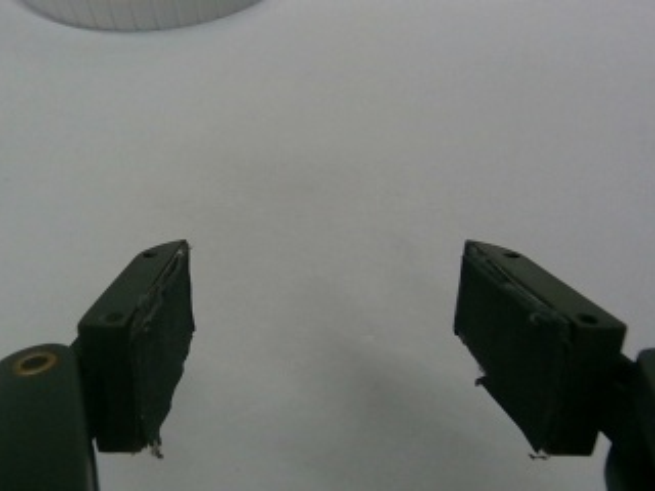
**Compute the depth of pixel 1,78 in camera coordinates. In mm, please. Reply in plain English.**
Roughly 185 millimetres.

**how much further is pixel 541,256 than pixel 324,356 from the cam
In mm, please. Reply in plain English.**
Roughly 27 millimetres.

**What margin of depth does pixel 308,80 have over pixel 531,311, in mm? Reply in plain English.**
Looks like 123 millimetres.

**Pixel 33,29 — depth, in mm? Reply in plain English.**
It's about 204 millimetres away.

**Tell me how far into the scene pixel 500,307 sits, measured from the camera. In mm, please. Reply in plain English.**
85 millimetres, roughly.

